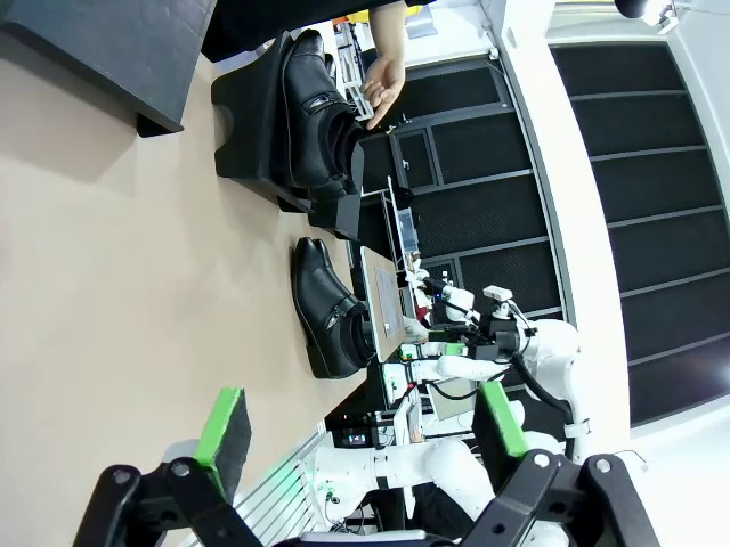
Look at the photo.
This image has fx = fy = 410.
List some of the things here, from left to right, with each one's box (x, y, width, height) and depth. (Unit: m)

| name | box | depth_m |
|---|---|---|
| black leather shoe | [281, 30, 76, 172] | 0.540 |
| black leather shoe | [291, 238, 82, 140] | 0.734 |

